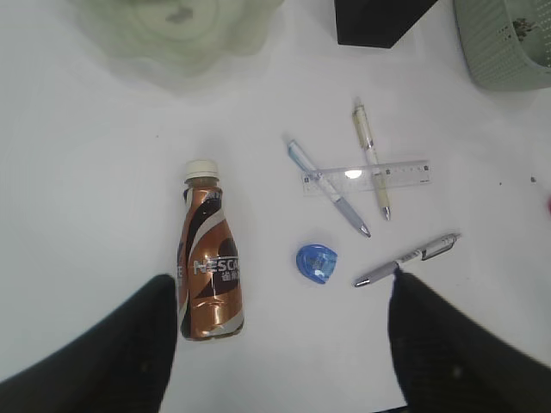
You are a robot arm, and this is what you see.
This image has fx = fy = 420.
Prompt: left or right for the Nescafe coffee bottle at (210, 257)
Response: left

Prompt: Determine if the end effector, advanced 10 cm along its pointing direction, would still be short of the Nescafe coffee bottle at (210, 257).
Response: Yes

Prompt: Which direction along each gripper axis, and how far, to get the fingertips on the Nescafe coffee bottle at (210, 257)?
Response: Left 6.2 cm, down 11.7 cm and forward 22.9 cm

